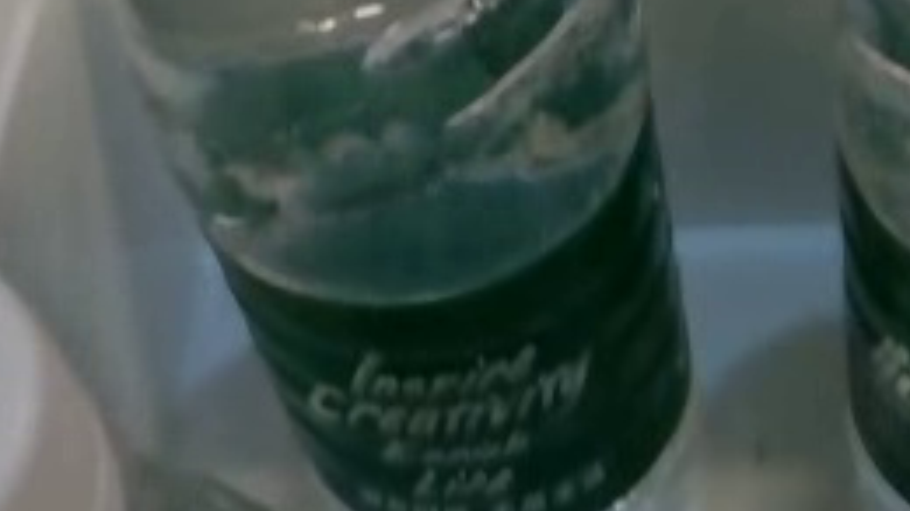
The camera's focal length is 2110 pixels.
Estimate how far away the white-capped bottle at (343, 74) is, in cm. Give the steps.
True size ≈ 5.7 cm
Edges: (156, 116), (637, 9)
Apparent size = sqrt((637 - 156)^2 + (116 - 9)^2) = 493 px
Distance from the camera = focal length * true size / apparent size = 2110 * 5.7 / 493 = 24.4 cm
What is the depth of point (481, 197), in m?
0.246
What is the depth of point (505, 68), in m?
0.236
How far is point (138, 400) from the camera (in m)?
0.355
